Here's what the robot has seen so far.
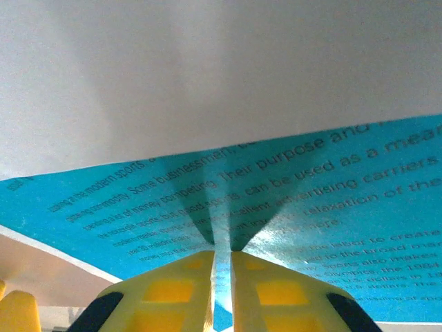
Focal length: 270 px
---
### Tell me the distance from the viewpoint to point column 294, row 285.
6.9 centimeters

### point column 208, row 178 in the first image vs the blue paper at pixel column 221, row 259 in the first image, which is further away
The blue paper at pixel column 221, row 259 in the first image

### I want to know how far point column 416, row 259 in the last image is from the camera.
7.5 centimeters

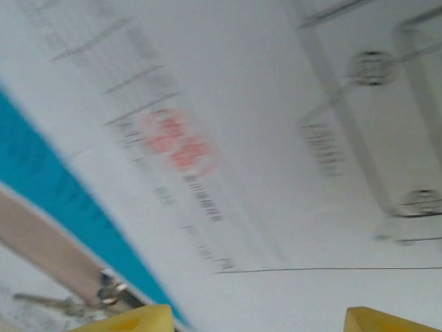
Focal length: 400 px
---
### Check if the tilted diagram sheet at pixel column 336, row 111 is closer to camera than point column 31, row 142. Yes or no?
Yes

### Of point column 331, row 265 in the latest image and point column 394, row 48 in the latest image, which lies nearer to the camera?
Point column 394, row 48 in the latest image

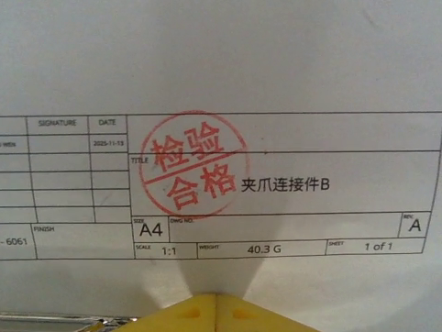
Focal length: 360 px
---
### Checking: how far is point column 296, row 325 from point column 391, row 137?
4.6 centimeters

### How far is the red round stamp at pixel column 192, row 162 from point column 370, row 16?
4.8 centimeters

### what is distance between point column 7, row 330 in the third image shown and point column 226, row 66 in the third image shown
8.3 centimeters

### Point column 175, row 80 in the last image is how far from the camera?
7.6 centimeters

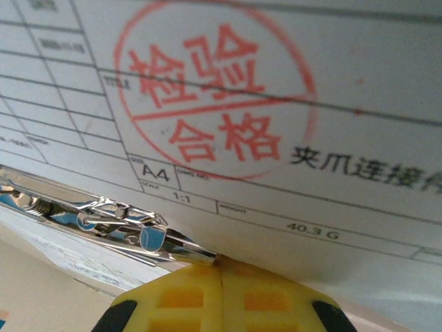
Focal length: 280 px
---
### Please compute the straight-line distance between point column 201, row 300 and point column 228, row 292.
0.8 centimeters

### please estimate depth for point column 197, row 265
8.0 centimeters

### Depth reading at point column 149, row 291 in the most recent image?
6.6 centimeters

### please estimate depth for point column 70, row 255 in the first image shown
11.7 centimeters

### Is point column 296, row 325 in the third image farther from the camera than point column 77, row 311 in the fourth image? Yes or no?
No

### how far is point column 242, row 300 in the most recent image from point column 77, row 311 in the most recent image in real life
80.3 centimeters

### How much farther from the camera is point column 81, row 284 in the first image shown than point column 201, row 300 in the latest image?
8.6 centimeters

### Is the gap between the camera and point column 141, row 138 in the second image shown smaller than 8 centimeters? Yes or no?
No

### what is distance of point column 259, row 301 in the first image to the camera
6.1 centimeters

